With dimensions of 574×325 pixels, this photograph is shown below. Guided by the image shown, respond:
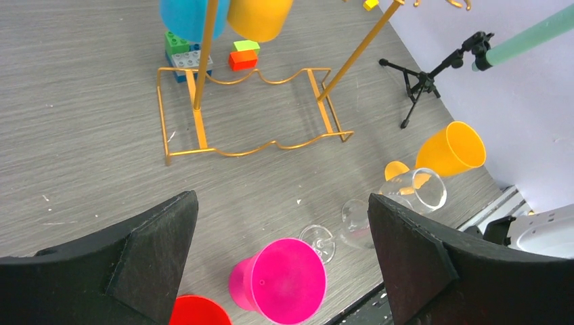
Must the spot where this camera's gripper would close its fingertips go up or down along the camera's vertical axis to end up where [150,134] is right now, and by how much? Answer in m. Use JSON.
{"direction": "up", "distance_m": 0.065}

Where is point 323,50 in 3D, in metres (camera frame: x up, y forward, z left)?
(0.267, 0.691, -0.088)

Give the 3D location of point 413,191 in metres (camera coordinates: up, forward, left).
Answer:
(-0.037, 0.378, -0.165)

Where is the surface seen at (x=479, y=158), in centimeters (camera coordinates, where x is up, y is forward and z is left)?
(0.7, 48.2, -32.1)

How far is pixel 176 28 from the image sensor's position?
0.350 metres

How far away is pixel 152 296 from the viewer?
0.331ft

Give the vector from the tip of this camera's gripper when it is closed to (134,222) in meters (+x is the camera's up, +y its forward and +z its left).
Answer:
(-0.002, -0.049, 0.050)

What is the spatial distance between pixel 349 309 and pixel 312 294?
0.199 metres

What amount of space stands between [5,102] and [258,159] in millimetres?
380

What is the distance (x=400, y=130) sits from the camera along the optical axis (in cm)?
67.6

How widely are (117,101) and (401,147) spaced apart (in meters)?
0.567

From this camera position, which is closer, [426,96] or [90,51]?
[90,51]

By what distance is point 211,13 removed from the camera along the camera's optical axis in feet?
0.977

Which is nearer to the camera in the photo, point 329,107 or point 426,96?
point 329,107

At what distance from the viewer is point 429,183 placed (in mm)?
408

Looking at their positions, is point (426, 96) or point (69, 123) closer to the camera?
point (69, 123)

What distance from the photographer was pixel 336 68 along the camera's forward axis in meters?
0.681

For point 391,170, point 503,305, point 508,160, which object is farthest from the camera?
point 508,160

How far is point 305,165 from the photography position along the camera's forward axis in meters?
0.551

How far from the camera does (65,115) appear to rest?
0.440 meters

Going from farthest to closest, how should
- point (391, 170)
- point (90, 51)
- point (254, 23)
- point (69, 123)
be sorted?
point (391, 170) > point (90, 51) > point (69, 123) > point (254, 23)

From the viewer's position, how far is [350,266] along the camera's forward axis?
0.503 meters

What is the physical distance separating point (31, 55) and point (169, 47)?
20.8 cm

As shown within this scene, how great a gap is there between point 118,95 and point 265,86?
0.866ft

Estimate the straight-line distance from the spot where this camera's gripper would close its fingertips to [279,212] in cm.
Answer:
35.4

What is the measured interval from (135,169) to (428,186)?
0.432 metres

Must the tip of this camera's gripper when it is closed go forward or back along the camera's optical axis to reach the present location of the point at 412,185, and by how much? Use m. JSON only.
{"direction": "forward", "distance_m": 0.233}
